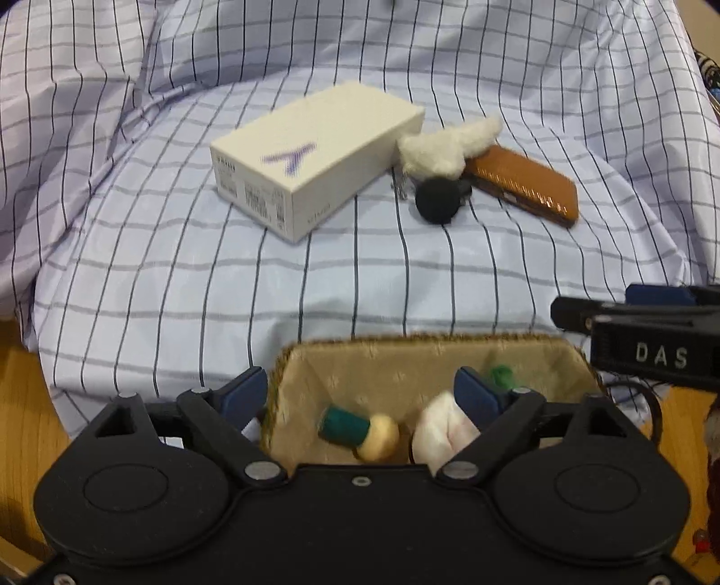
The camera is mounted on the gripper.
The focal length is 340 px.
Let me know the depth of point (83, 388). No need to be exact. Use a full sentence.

The camera sees point (83, 388) at a depth of 178 millimeters.

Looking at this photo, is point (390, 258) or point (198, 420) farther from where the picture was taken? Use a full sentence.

When point (390, 258) and point (198, 420) are compared by camera distance, the farther is point (390, 258).

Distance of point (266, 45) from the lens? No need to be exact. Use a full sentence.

The camera's distance to point (266, 45) comes out to 342 millimeters.

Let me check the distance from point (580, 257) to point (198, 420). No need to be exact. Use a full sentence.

The distance of point (580, 257) from point (198, 420) is about 309 millimeters.

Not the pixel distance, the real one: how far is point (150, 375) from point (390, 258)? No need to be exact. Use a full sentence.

A string stretched from point (150, 375) to point (390, 258) would measure 184 millimeters.

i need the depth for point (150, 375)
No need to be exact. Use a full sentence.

The distance from the camera to point (150, 375) is 186 millimeters.

